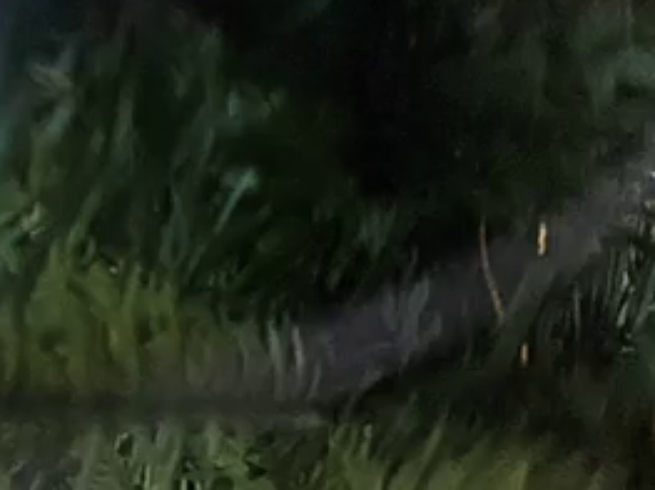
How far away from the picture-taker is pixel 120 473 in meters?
0.10

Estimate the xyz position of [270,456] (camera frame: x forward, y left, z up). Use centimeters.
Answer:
(10.4, 0.7, -2.6)

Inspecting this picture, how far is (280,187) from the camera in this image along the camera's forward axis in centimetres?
10.6

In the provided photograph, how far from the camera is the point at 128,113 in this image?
99 millimetres

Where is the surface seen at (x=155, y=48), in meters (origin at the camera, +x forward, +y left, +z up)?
(0.099, 0.020, 0.024)

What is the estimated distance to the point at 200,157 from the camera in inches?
4.03

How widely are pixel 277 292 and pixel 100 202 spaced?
0.081 feet

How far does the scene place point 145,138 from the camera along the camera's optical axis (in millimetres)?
100

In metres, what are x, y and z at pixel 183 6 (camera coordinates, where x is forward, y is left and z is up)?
(0.100, 0.017, 0.029)

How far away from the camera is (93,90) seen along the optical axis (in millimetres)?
97

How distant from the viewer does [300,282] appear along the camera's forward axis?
10.8cm

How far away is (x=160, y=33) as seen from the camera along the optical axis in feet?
0.33

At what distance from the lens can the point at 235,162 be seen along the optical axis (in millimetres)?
104
